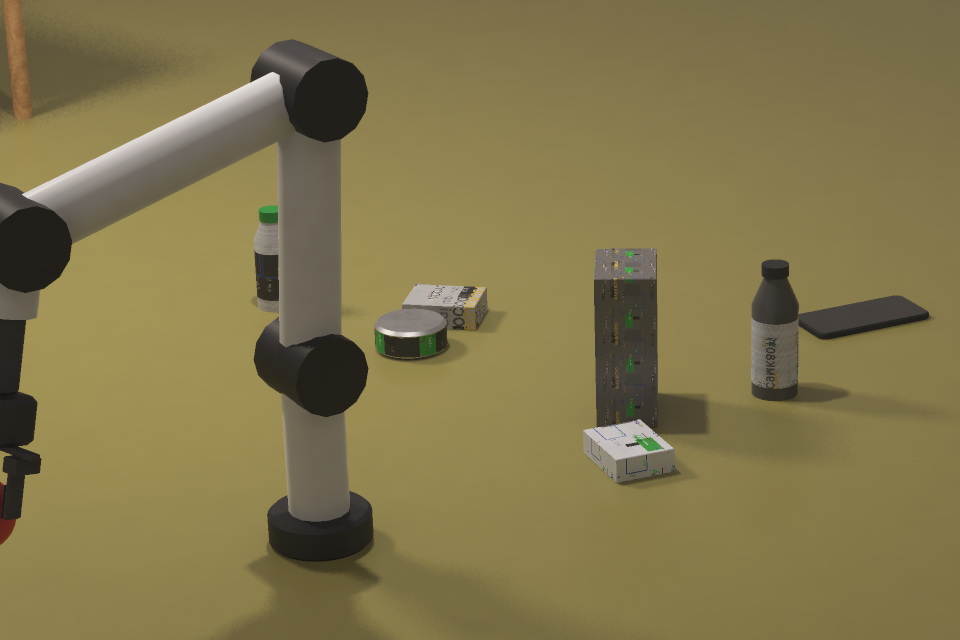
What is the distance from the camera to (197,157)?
2.420 metres

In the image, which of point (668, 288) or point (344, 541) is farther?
point (668, 288)

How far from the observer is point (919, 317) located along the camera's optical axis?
10.326 ft

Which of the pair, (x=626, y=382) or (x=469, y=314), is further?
(x=469, y=314)

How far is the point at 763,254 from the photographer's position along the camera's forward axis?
3.386m

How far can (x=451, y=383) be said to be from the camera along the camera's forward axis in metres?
3.019

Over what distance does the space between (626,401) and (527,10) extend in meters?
1.814

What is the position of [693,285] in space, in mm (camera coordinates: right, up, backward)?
(265, 43, -3289)

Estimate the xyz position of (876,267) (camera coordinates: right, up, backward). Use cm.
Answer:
(49.8, 6.6, -332.7)

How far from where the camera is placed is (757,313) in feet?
9.559

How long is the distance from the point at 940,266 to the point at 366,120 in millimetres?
1034

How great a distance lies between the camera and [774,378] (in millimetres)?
2930

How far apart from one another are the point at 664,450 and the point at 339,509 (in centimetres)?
36.6

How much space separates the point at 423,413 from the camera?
2.941 meters

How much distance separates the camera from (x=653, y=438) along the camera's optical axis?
278.9cm

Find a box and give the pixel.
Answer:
(626, 336)

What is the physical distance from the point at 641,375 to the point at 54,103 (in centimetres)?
157.9

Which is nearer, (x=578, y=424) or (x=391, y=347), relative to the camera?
(x=578, y=424)
